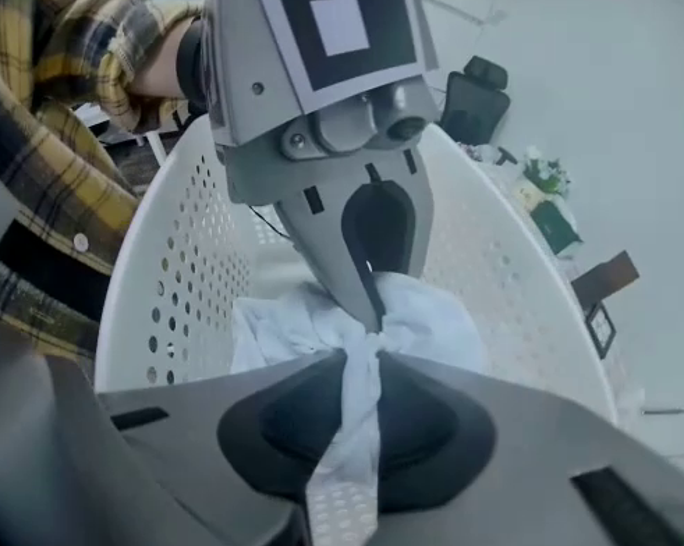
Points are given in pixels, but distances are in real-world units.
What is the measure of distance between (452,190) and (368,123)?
0.149 meters

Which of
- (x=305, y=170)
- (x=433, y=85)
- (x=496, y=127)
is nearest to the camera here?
(x=305, y=170)

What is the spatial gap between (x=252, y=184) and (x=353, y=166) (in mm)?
53

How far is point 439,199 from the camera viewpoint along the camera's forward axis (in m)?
0.211

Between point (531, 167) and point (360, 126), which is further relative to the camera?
point (531, 167)

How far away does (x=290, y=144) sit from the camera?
0.277ft

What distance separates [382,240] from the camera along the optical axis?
0.469 ft

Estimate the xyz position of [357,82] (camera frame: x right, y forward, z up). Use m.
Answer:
(0.004, 0.061, 0.073)

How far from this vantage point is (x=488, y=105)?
3.214 ft

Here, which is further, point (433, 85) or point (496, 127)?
point (433, 85)

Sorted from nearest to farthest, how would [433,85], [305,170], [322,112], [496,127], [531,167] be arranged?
1. [322,112]
2. [305,170]
3. [531,167]
4. [496,127]
5. [433,85]

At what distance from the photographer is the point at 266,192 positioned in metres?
0.096

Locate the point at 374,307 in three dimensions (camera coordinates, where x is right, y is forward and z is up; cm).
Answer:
(2.0, 13.2, -2.2)

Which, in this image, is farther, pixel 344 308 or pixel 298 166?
pixel 344 308

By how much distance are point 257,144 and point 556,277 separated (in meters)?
0.206

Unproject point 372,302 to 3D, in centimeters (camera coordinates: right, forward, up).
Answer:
(1.9, 13.1, -1.9)

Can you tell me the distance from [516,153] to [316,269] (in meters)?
1.754

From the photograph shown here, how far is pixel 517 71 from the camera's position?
30.30 inches

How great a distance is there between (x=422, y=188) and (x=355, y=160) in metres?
0.048

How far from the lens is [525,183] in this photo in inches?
17.63

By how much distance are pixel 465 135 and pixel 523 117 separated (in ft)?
1.468

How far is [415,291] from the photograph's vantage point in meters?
0.121

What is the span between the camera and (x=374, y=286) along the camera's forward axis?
13.0 cm
